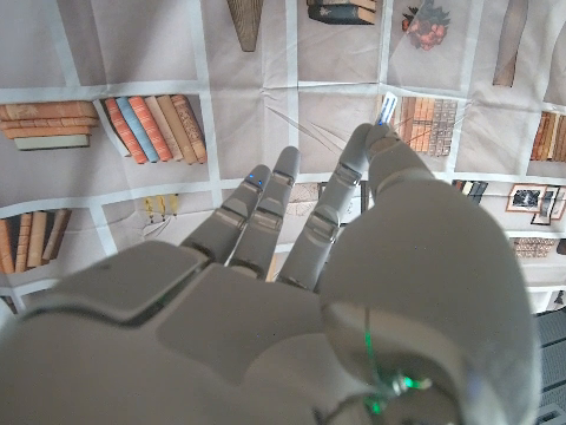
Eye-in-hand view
Are the camera and the spot at pixel (456, 119) separated by more than 33 inches? (yes/no) -> no
Range to the spot at pixel (336, 80)? I need it in inches. Digits only. -> 19.1
From the spot at pixel (336, 80), how far is the spot at pixel (296, 198)? I need it in inches. Digits only. -> 8.7
Which sits in front relative to the camera, the spot at pixel (296, 198) or the spot at pixel (183, 73)? -> spot at pixel (183, 73)
